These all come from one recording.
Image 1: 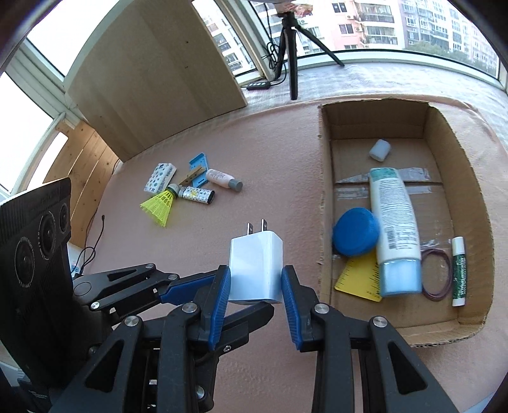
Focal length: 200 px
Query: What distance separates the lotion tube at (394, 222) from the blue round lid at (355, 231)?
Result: Between the lotion tube at (394, 222) and the blue round lid at (355, 231), the distance is 4.0 centimetres.
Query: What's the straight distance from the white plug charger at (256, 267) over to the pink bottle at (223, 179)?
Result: As the crow flies, the white plug charger at (256, 267) to the pink bottle at (223, 179) is 19.9 centimetres.
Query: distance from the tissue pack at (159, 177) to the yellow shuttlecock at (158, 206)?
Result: Measured in 3D, the distance from the tissue pack at (159, 177) to the yellow shuttlecock at (158, 206) is 9.1 centimetres.
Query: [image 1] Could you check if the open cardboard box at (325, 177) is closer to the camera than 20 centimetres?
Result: Yes.
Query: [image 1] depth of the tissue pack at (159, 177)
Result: The distance between the lens and the tissue pack at (159, 177) is 36.2 centimetres.
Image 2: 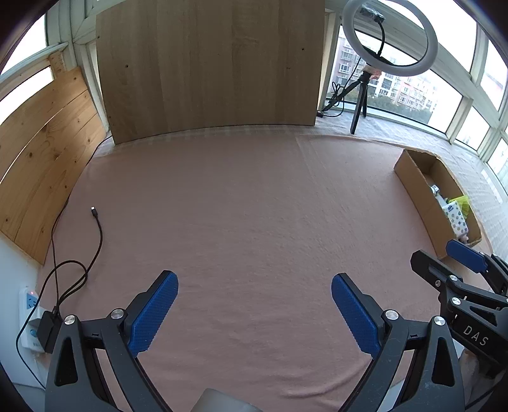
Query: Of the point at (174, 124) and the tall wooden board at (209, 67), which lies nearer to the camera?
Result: Of the point at (174, 124) and the tall wooden board at (209, 67), nearest the camera position is the tall wooden board at (209, 67).
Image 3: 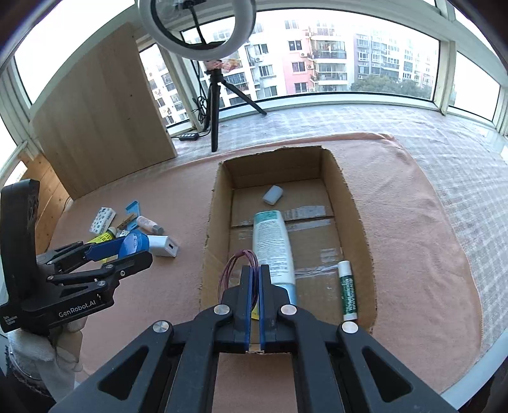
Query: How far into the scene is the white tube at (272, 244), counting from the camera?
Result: The white tube at (272, 244) appears at a camera distance of 23.1 centimetres.
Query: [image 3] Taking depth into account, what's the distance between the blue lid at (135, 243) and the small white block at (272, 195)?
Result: The blue lid at (135, 243) and the small white block at (272, 195) are 20.2 centimetres apart.
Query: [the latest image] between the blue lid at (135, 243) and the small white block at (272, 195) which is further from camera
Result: From the camera's viewpoint, the farther of the blue lid at (135, 243) and the small white block at (272, 195) is the small white block.
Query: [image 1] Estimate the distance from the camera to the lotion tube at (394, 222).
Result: Looking through the camera, the lotion tube at (394, 222) is about 14.8 centimetres away.
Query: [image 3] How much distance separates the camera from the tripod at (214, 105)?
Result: The tripod at (214, 105) sits 37.8 centimetres from the camera.
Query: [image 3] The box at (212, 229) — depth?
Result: The distance between the lens and the box at (212, 229) is 23.5 centimetres.
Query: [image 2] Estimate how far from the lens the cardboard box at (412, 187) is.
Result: Along the camera's viewing axis, the cardboard box at (412, 187) is 31.9 centimetres out.
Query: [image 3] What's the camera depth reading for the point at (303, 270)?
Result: The depth of the point at (303, 270) is 23.3 centimetres.
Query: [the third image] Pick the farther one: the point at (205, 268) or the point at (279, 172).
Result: Checking the point at (205, 268) against the point at (279, 172), the farther from the camera turns out to be the point at (279, 172).
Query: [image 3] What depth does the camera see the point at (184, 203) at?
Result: The depth of the point at (184, 203) is 35.4 centimetres.
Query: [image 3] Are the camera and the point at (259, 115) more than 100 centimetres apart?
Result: No.
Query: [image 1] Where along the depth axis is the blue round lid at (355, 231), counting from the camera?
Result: The distance between the camera and the blue round lid at (355, 231) comes out to 17.0 centimetres.
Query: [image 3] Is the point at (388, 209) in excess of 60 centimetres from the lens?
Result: No.
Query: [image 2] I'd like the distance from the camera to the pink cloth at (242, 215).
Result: Looking through the camera, the pink cloth at (242, 215) is about 29.2 centimetres away.
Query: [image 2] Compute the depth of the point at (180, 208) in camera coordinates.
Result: The camera is separated from the point at (180, 208) by 29.7 centimetres.
